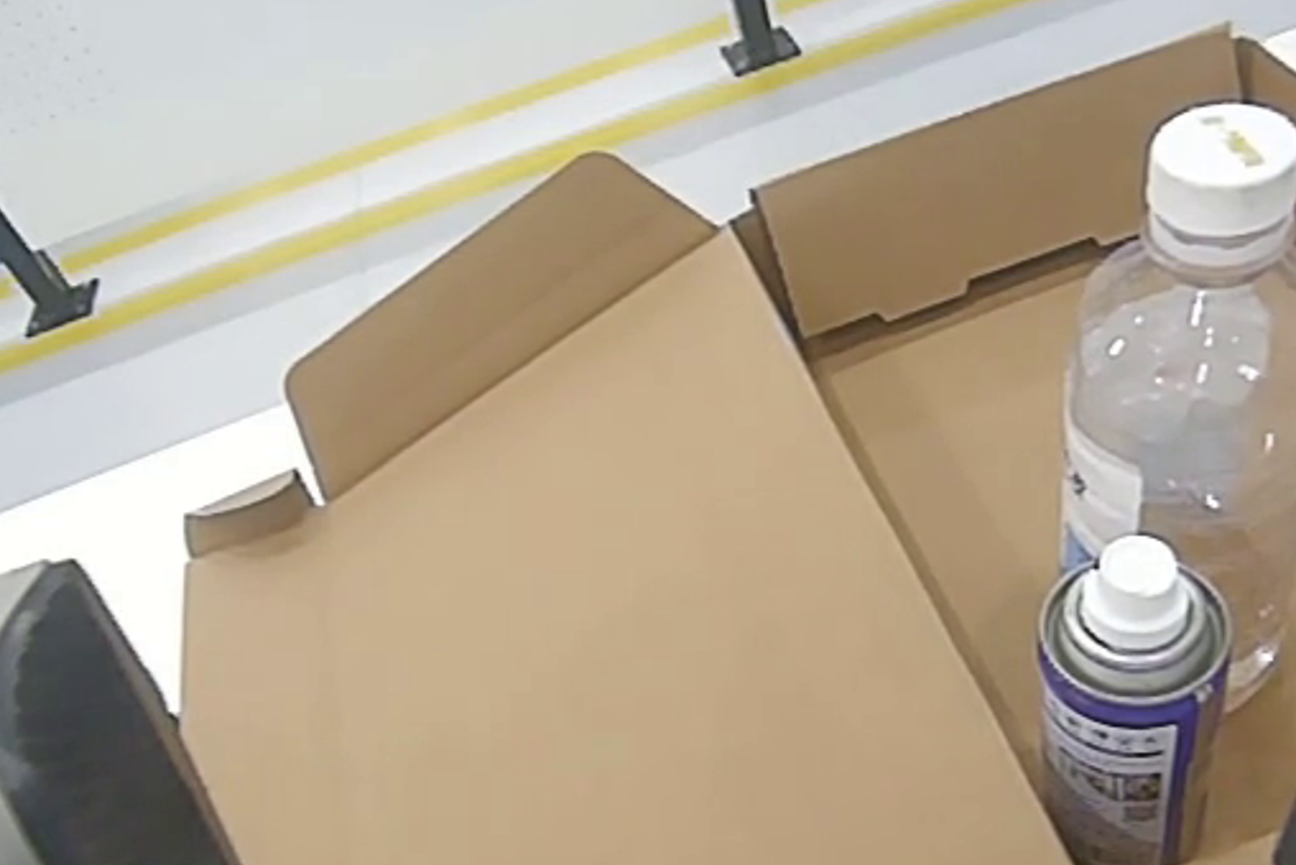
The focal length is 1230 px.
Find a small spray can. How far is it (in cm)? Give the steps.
Pixel: (1134, 644)
Opposite edges: (1044, 708), (1220, 708)
Span in pixels = 1220 - 1044 = 176 px
Physical span: about 4.0 cm
Distance = focal length * physical span / span in pixels = 1230 * 4.0 / 176 = 28.0 cm
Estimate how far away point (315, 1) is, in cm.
217.3
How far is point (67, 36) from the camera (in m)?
2.106
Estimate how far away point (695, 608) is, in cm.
38.0
